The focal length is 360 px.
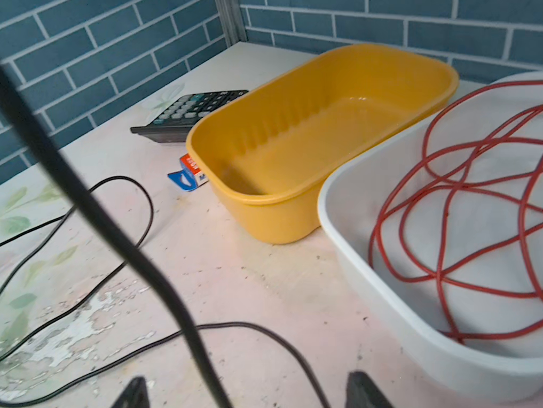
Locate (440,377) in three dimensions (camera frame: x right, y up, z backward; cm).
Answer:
(9.2, -8.8, -21.2)

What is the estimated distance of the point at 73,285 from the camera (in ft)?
1.110

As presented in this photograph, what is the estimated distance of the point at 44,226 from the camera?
41.2 centimetres

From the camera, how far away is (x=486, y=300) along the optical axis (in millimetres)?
253

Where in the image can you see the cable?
[110,227]

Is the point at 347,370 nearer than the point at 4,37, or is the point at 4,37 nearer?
the point at 347,370

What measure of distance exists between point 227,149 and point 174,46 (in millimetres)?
388

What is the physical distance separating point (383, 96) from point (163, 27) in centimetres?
44.6

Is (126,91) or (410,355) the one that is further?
(126,91)

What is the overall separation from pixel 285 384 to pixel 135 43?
0.598 meters

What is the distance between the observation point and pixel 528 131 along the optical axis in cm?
31.7

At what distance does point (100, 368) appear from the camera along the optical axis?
0.268 m

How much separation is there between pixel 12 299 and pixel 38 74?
361 mm

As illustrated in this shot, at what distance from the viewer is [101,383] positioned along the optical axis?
0.264 metres

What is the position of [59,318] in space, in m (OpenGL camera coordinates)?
(-0.182, -0.091, -0.300)

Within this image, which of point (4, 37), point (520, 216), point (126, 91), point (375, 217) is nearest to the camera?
point (520, 216)

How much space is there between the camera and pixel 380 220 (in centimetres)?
30.3

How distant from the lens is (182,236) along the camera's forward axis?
35.4cm
